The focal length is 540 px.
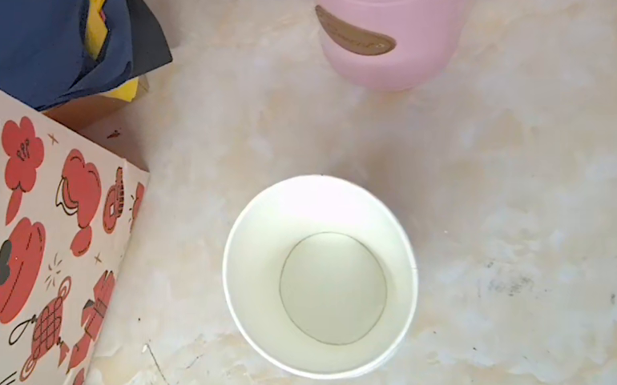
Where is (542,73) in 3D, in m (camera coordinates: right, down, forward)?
(0.162, -0.085, 0.451)

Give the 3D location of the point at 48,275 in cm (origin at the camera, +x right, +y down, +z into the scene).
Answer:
(-16.7, 5.2, 32.6)

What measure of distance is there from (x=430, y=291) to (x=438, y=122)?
11.8 cm

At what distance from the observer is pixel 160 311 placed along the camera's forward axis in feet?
1.47

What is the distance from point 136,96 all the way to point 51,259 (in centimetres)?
20.0

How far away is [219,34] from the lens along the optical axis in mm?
486

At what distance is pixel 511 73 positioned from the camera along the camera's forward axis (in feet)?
1.49

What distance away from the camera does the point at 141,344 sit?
0.44m

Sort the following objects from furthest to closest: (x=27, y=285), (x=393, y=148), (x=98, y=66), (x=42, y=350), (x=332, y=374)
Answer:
(x=393, y=148) → (x=98, y=66) → (x=42, y=350) → (x=27, y=285) → (x=332, y=374)

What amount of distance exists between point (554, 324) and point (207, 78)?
303 mm

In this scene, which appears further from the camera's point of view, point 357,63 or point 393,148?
point 393,148

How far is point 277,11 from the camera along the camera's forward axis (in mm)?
484

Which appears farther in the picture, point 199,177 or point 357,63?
point 199,177

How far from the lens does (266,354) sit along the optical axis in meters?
0.27

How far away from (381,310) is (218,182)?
17.8cm

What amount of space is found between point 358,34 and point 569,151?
17.2 cm

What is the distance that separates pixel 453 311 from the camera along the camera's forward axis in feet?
1.41

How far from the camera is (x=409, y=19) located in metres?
0.35

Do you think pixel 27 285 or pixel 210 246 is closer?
pixel 27 285

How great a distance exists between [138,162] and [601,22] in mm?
369

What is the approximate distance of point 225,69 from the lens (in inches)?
18.86

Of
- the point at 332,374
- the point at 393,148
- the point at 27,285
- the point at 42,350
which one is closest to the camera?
the point at 332,374

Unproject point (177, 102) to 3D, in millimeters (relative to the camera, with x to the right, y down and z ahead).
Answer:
(-120, -78, 479)
